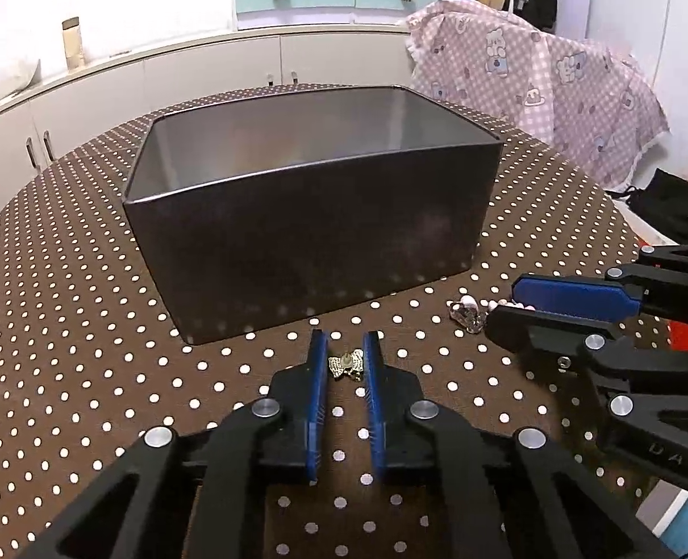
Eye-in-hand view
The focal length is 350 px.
Range to the dark open box near [309, 223]?
Answer: Approx. 11.2 centimetres
Find the depth of the point at [66, 345].
Answer: Approx. 12.2 centimetres
What's the distance from my viewpoint to the point at [195, 207]?
Answer: Approx. 9.3 centimetres
How much greater is the camera distance to the point at [304, 291] than to the point at [243, 526]?
Answer: Approx. 8.6 centimetres
Work out how far the point at [157, 62] is from the camera's viewpoint.
Answer: Approx. 67.9 centimetres
Which is nearer in depth, the point at [107, 216] or the point at [290, 396]?
Answer: The point at [290, 396]
Say how far the dark open box near [309, 223] is from the point at [304, 291].
Answer: Approx. 3.1 centimetres
